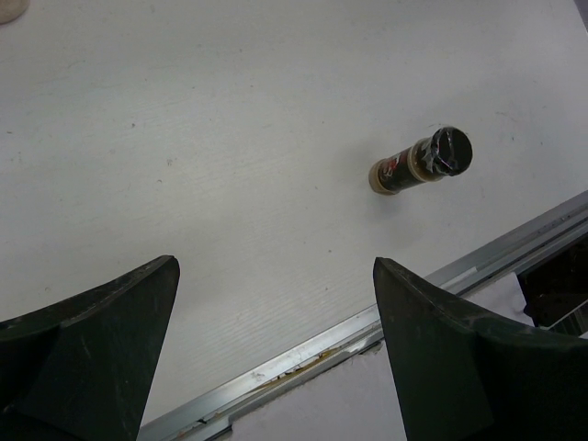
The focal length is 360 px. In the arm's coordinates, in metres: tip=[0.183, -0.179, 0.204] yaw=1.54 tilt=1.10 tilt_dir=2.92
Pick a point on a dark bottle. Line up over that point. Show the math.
Dark bottle: pixel (442, 155)
Where the gripper would land: (211, 278)
Error right in the picture ≈ 0.165 m
Error up in the picture ≈ 0.097 m
Picture right, in the arm's axes = (cos(yaw), sin(yaw)) = (cos(1.54), sin(1.54)) = (0.031, 1.000)
Picture up, in the arm's axes = (-sin(yaw), cos(yaw)) = (-1.000, 0.031)
Move = error right × picture right + error up × picture up = 0.165 × (0.031, 1.000) + 0.097 × (-1.000, 0.031) = (-0.092, 0.168) m
Goal = tip + move = (0.183, -0.179) + (-0.092, 0.168) = (0.091, -0.011) m
Length of the move = √((-0.092)² + 0.168²) = 0.192 m
Lined up already (within 0.02 m)? 0.192 ≥ 0.02, so no
